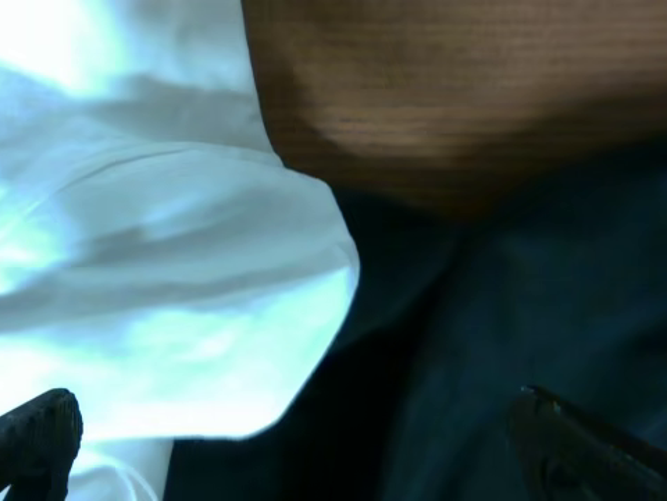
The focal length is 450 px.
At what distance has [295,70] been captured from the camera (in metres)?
0.20

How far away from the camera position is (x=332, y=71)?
20.3cm

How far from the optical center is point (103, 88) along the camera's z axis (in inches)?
7.22

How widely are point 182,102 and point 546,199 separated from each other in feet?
0.57

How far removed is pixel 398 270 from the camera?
0.21 metres

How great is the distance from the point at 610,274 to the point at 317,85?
15.9 centimetres

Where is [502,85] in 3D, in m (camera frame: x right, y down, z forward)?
(0.077, -0.076, 0.214)

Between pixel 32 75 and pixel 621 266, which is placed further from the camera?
pixel 621 266

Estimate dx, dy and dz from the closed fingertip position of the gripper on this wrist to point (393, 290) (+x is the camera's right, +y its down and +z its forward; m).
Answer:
(0.036, -0.015, 0.120)

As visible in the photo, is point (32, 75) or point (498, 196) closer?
point (32, 75)

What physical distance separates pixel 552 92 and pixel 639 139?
0.05 metres

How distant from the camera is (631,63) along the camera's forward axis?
0.22 meters

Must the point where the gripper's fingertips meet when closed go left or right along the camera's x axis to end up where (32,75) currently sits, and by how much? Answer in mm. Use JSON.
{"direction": "left", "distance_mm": 118}

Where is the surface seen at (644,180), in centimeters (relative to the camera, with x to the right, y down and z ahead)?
(14.2, -3.2, 21.8)

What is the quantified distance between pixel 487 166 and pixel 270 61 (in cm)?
11.2

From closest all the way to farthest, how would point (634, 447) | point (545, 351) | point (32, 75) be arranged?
point (634, 447), point (32, 75), point (545, 351)

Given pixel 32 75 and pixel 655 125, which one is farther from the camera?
pixel 655 125

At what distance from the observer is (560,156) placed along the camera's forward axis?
22.4cm

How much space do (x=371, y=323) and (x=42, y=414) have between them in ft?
0.51

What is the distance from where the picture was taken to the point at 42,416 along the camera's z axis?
0.08 meters

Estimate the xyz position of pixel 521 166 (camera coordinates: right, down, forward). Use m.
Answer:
(0.089, -0.040, 0.222)

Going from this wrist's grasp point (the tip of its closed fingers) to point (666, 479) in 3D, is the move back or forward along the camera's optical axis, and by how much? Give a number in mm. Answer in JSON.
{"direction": "back", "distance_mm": 33}

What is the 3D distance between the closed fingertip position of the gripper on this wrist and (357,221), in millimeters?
127

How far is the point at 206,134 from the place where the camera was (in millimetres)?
193

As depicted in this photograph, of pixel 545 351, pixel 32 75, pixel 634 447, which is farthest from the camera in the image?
pixel 545 351

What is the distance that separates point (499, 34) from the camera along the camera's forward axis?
0.21 meters
